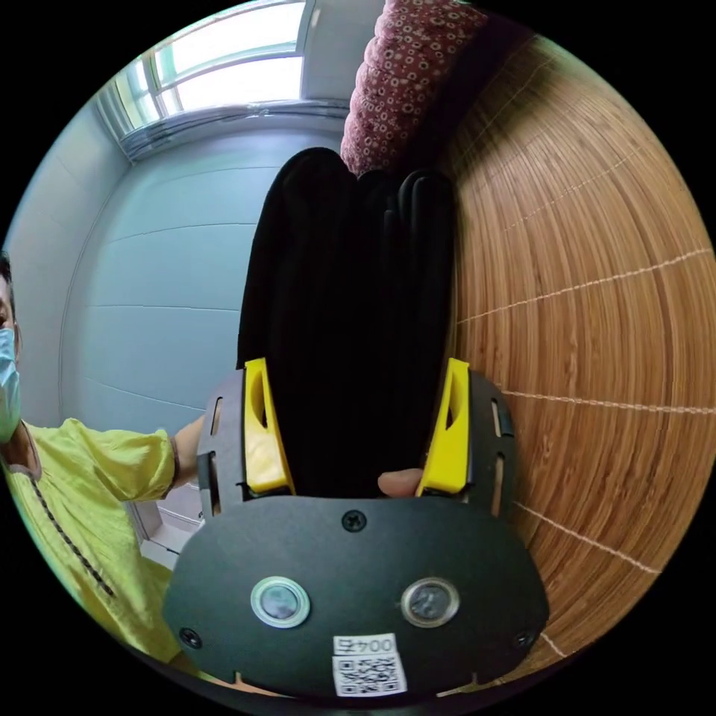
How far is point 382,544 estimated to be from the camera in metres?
0.039

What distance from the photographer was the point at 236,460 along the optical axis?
0.063 metres

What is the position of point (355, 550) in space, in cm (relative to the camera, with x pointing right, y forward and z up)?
(-0.1, 3.8, -4.5)

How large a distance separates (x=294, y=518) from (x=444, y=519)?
3.9 centimetres

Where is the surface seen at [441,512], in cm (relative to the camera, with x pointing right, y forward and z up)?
(2.2, 4.5, -3.9)

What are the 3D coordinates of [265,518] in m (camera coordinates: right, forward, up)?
(-0.026, 0.043, -0.041)

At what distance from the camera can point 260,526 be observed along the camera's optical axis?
42 mm

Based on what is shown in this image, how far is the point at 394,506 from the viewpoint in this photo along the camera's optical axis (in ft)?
0.155

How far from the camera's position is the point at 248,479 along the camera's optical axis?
0.058m

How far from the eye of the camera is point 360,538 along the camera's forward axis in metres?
0.041

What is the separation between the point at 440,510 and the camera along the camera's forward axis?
0.148 ft

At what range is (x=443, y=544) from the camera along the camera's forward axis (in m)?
0.038

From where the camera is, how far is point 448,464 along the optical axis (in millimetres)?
64
